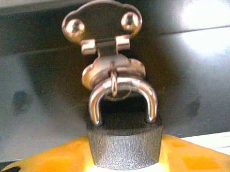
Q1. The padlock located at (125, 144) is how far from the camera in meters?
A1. 0.071 m.

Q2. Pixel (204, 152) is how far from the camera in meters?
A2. 0.071 m.

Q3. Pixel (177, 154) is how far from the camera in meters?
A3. 0.070 m.

